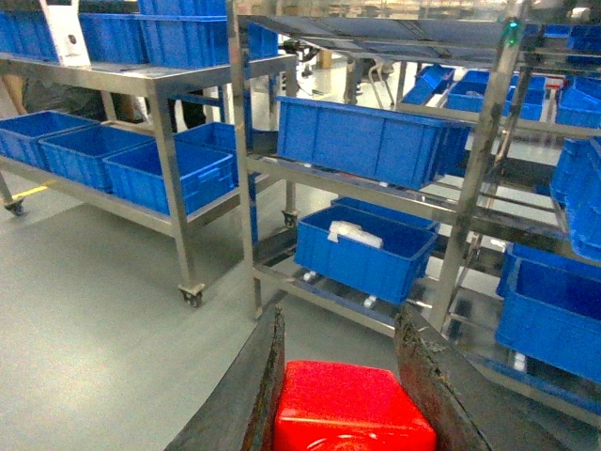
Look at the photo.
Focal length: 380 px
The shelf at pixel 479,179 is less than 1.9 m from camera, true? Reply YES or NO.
YES

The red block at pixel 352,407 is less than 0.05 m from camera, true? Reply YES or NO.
NO

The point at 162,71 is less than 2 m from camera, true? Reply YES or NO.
YES

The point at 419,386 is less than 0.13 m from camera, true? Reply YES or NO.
YES

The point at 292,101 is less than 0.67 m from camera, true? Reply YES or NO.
NO

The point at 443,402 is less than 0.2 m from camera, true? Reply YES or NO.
YES

